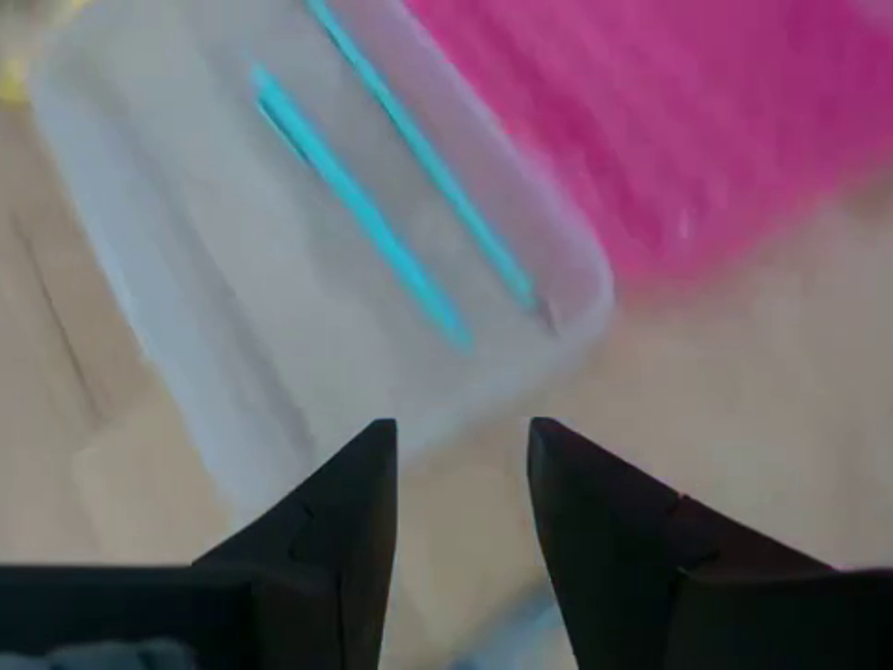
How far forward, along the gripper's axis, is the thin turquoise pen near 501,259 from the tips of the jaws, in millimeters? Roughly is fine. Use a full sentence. The approach-axis offset between the TCP and the thin turquoise pen near 501,259 is 107 mm.
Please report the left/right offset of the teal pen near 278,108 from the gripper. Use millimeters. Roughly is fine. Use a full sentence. The lateral offset of the teal pen near 278,108 from the gripper fingertips is 60 mm to the left.
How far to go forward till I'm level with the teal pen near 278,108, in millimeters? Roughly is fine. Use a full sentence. Along the tool axis, the teal pen near 278,108 sits beyond the tool tip by 158 mm.
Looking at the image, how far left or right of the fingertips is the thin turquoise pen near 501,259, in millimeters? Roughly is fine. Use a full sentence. Centering the tool tip on the thin turquoise pen near 501,259 calls for a sideways translation of 23 mm to the right.
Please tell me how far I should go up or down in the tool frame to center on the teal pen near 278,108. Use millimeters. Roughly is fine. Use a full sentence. For the arm to point straight at the teal pen near 278,108, its up/down shift in the gripper frame is 57 mm up.
